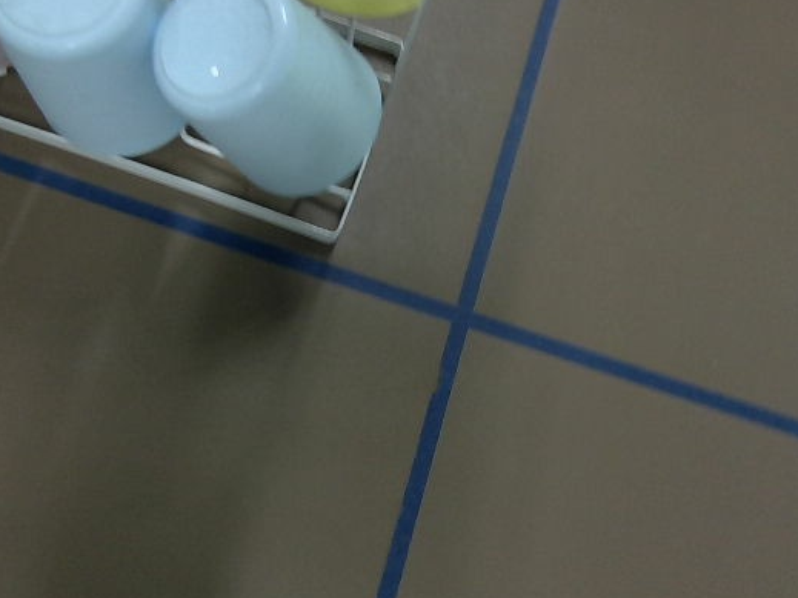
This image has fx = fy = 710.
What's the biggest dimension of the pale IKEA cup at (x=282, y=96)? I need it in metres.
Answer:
Lengthwise, the pale IKEA cup at (x=282, y=96) comes in at around 0.100 m.
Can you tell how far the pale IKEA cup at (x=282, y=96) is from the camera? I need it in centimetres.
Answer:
The estimated depth of the pale IKEA cup at (x=282, y=96) from the camera is 24.9 cm.
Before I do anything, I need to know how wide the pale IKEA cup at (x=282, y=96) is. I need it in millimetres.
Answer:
The real width of the pale IKEA cup at (x=282, y=96) is roughly 61 mm.
